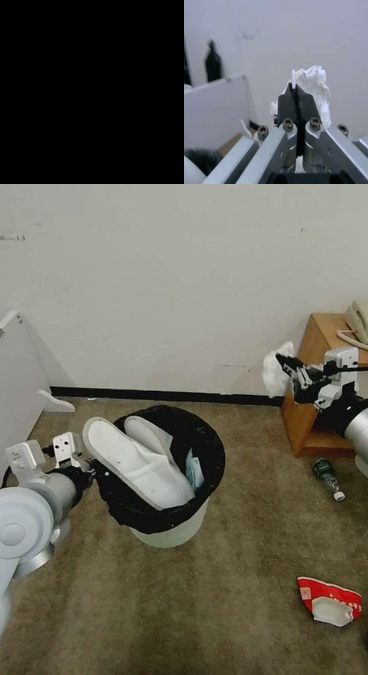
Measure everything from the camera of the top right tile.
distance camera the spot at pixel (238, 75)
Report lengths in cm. 107.4 centimetres
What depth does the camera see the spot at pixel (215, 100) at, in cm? 93.0 centimetres
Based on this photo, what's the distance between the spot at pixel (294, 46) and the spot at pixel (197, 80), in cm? 162.4 centimetres
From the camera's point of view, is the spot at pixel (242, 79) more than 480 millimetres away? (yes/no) yes
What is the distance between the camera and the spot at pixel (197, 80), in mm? 1840 millimetres
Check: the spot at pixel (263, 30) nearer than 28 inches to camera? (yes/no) no
